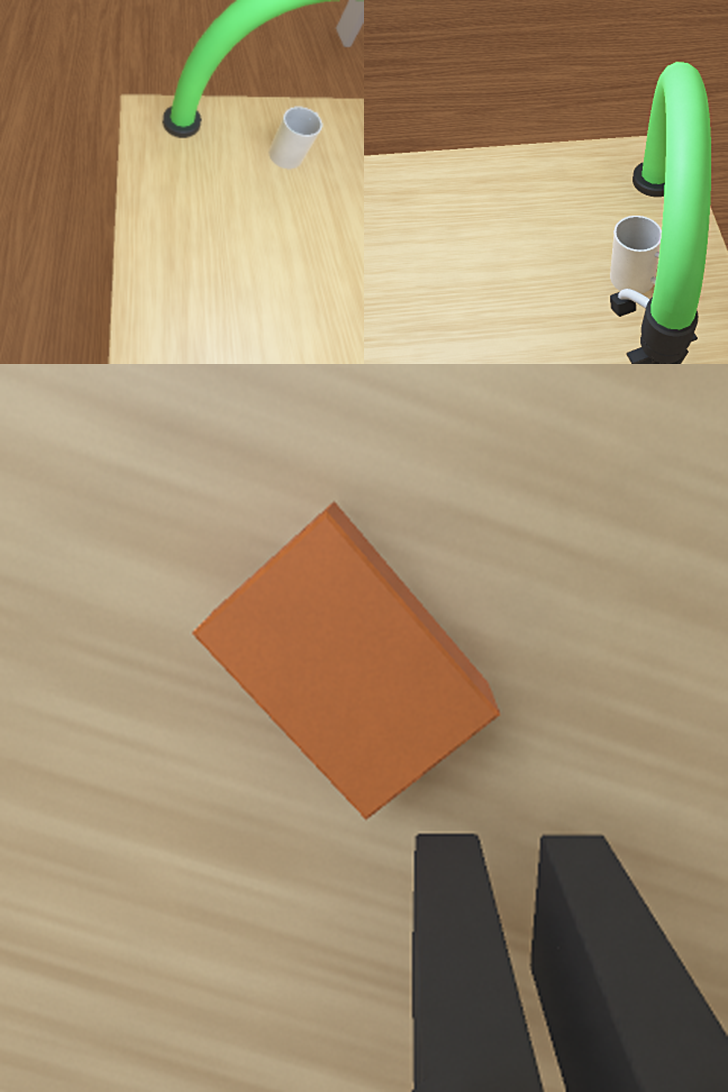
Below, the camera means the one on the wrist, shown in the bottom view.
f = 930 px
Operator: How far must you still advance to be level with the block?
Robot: 0.7 cm
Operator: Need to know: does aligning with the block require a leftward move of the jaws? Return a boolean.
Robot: true
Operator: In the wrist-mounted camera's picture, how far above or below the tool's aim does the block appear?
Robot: 3.4 cm up
